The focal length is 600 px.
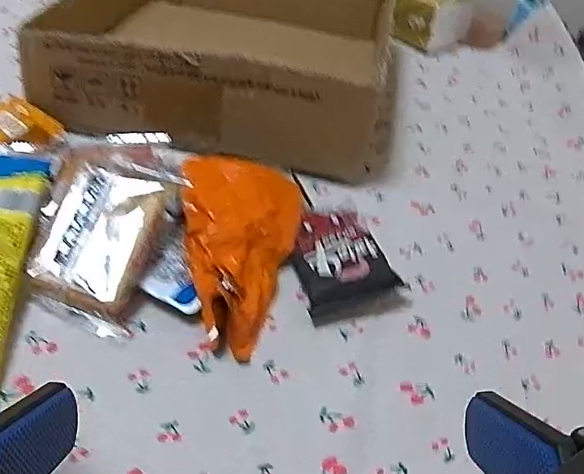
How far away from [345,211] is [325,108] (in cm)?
6.8

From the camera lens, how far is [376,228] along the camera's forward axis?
1.272ft

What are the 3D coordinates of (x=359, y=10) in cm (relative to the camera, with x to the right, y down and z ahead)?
(6.8, -22.6, 57.1)

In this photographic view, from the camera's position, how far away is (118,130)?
1.352 ft

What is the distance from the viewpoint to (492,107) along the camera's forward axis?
0.55 metres

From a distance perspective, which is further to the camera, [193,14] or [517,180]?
[193,14]

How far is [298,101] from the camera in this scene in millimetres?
378

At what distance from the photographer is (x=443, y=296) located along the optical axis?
35.1 centimetres

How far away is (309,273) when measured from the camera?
13.02 inches

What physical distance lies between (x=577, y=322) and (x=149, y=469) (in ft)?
0.89

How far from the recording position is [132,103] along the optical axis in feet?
1.30

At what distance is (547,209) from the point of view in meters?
0.44

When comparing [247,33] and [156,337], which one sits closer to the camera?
[156,337]

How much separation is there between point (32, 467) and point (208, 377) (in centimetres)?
18.5

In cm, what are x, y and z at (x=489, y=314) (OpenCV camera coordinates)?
(11.8, 4.6, 34.5)

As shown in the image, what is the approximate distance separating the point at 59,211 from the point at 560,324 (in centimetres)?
30.2

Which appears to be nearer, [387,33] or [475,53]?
[387,33]

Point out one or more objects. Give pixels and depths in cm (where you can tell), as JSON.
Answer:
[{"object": "black packet", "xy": [347, 257], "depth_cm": 33.9}, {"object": "clear cracker pack", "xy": [100, 241]}, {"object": "orange foil bag", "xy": [242, 241], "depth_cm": 32.6}]
